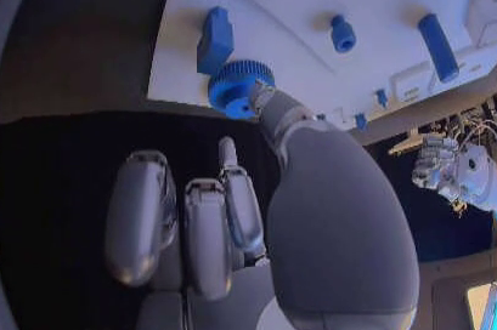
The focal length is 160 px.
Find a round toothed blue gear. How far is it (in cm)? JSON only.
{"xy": [229, 90], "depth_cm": 12.0}
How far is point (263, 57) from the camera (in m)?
0.112
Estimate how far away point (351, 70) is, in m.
0.136
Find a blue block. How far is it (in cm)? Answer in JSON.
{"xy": [216, 43], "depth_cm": 6.5}
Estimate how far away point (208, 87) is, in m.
0.123
